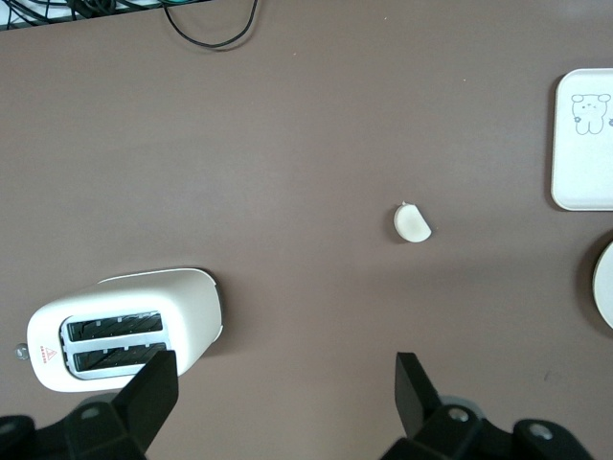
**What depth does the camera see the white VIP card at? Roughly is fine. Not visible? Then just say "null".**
null

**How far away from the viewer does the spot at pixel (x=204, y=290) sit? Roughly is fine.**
Roughly 23 inches.

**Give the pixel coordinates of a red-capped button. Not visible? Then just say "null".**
null

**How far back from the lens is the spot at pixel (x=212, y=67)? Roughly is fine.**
Roughly 24 inches.

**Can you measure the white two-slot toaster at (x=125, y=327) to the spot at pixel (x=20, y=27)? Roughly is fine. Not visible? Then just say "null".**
Roughly 21 inches.

